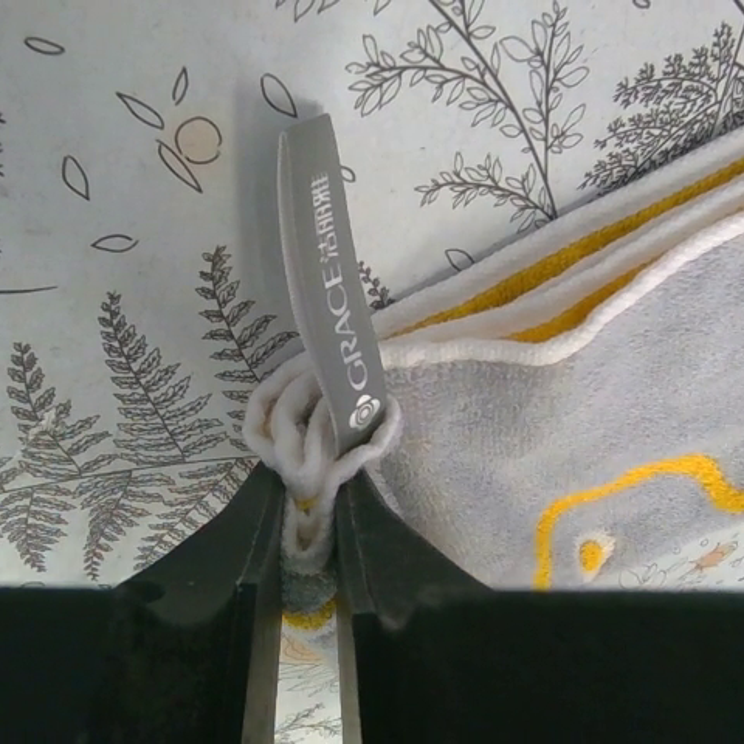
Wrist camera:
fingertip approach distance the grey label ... 0.011 m.
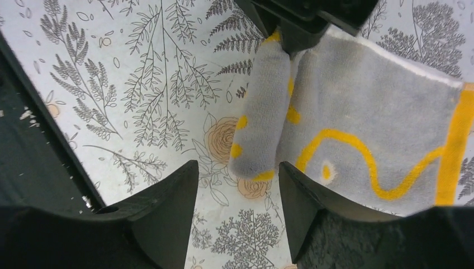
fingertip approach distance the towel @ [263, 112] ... 0.041 m.
